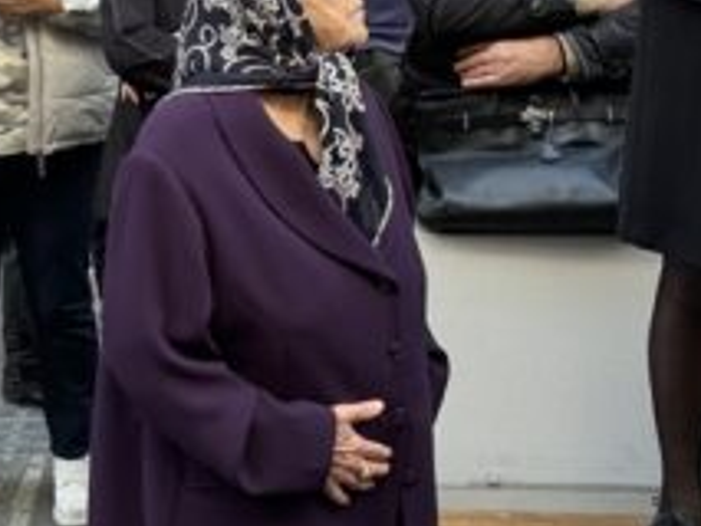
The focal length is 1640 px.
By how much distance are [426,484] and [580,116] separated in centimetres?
130

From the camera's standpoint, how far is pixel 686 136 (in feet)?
9.47

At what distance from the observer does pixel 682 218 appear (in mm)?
2909

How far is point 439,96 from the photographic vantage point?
3690mm

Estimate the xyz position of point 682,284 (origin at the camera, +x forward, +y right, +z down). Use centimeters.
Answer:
(303, 58, 3)

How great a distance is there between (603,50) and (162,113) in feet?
4.62

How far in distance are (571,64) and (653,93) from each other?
2.17 feet

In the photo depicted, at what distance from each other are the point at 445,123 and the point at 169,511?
4.82ft

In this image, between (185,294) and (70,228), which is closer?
(185,294)

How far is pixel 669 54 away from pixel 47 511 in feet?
8.22

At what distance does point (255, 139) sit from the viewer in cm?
240

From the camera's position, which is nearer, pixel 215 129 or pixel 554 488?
pixel 215 129

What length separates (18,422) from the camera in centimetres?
526

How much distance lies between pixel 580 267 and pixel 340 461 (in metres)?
1.40

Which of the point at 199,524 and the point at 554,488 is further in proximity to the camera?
the point at 554,488

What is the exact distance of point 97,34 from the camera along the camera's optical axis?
435 cm

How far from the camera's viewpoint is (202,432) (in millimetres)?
2357

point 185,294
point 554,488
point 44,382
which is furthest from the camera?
point 44,382

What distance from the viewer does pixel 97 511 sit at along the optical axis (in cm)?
261

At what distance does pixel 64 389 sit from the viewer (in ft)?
14.8

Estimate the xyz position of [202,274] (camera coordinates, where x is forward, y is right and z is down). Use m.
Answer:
(2.36, -0.21, 0.02)

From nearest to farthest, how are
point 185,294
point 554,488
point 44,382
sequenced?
point 185,294 < point 554,488 < point 44,382

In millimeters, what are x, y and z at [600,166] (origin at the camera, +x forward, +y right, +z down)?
(3615, 527, -211)
